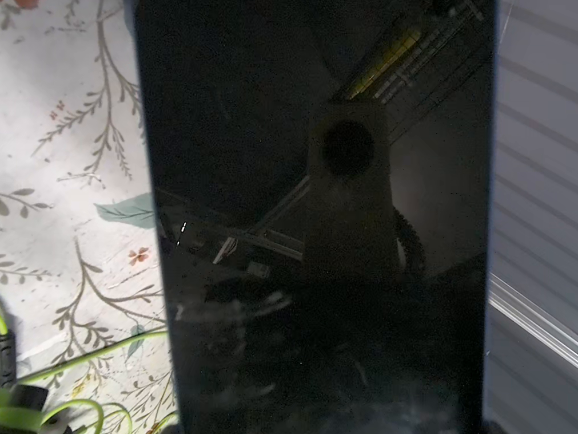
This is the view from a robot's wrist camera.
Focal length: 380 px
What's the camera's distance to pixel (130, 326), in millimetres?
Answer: Depth: 222 mm.
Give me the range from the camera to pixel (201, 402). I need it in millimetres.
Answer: 84 mm, roughly.
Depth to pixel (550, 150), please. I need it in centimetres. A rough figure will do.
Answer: Close to 46 cm.
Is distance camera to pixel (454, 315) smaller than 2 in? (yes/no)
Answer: No.
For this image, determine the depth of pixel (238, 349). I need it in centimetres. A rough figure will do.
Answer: Looks like 8 cm.
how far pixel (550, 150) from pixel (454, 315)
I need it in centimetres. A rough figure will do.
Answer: Best guess: 50 cm.
